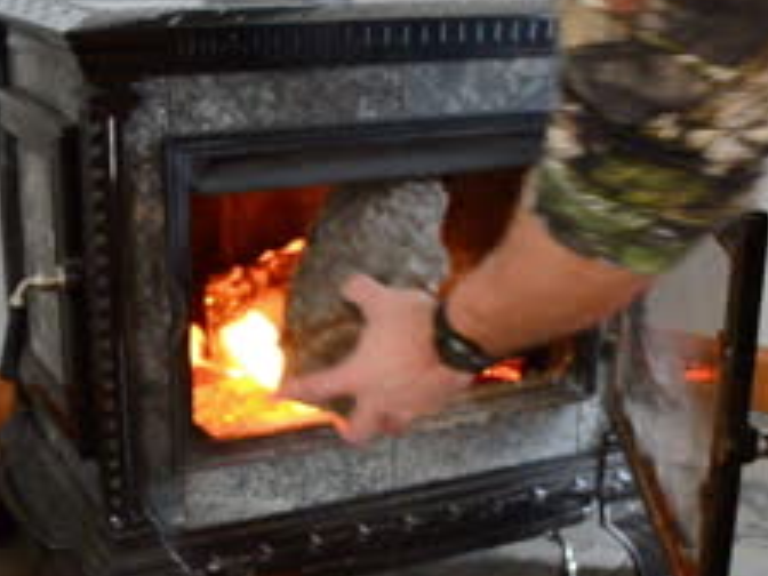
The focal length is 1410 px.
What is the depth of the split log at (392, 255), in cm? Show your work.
Edges: (340, 187), (340, 362)
True span ≈ 19.7 cm
Span in pixels = 362 - 187 = 175 px
Distance from the camera = focal length · true span / span in pixels = 1410 · 19.7 / 175 = 158.7 cm
